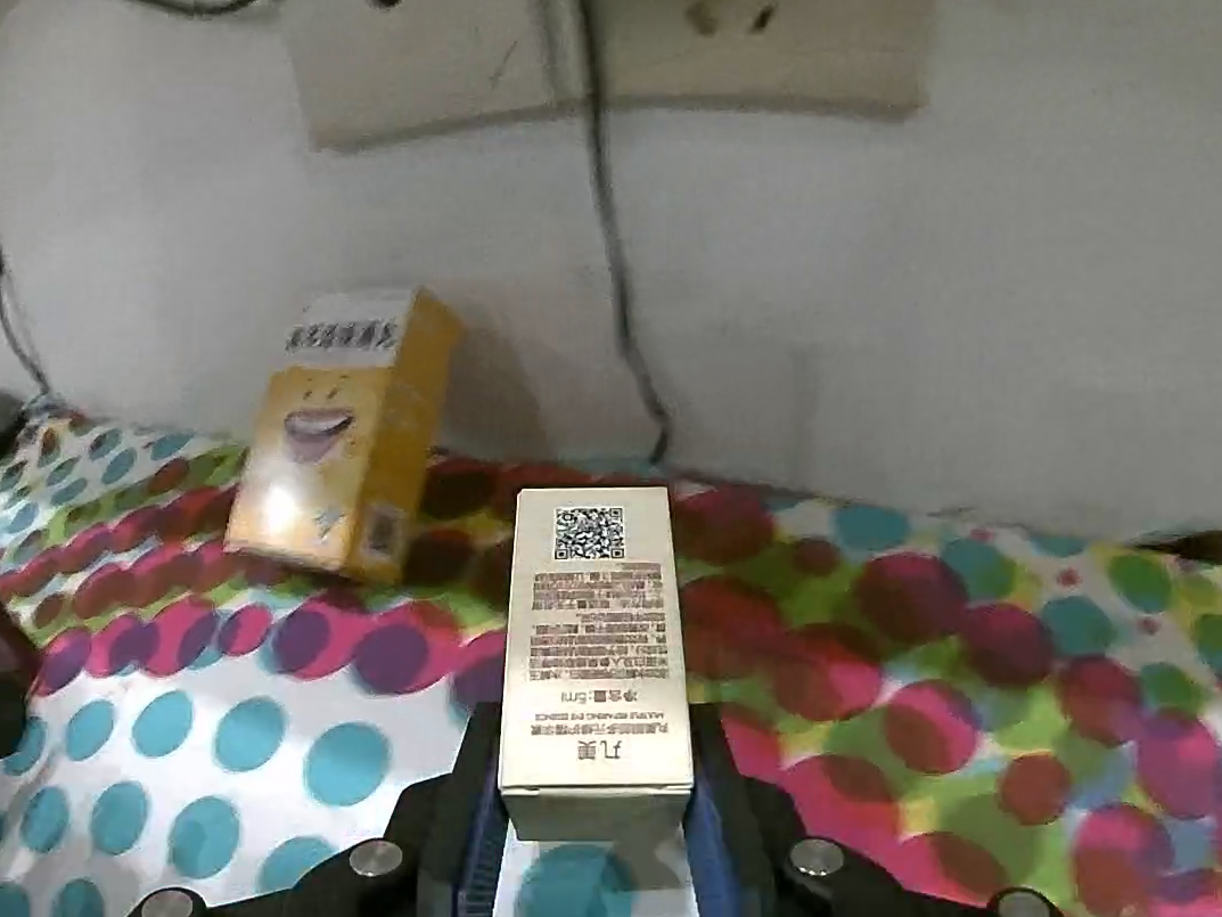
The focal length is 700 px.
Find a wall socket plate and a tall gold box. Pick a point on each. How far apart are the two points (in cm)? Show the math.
Wall socket plate: pixel (630, 13), depth ≈ 12.3 cm
Tall gold box: pixel (596, 662), depth ≈ 10.7 cm
Gap in the image plane ≈ 13.7 cm
Depth gap = 12.3 − 10.7 = 1.6 cm
Straight-line distance = √(gap in the image plane² + depth gap²) = √(13.7² + 1.6²) = 13.8 cm
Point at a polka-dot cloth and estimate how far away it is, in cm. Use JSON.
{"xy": [994, 685], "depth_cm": 14.9}
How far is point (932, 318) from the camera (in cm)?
15.8
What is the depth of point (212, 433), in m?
0.299
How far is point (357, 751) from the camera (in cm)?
16.5
